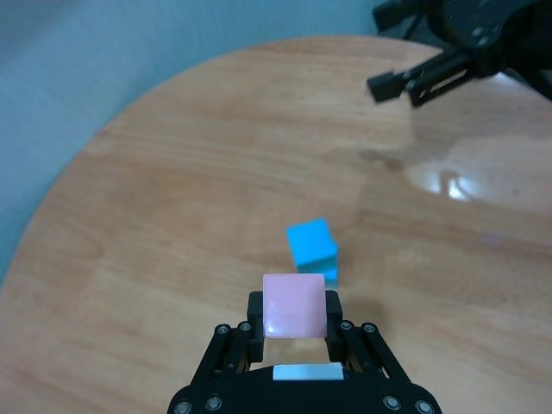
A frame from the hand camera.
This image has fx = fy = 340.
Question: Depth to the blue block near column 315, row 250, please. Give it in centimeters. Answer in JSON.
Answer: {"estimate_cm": 24.1}

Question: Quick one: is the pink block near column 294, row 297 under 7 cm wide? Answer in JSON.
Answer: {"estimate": true}

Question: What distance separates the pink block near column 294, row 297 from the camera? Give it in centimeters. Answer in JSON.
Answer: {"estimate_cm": 16.4}

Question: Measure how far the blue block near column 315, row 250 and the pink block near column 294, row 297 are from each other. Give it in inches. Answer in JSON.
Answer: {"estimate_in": 3.2}

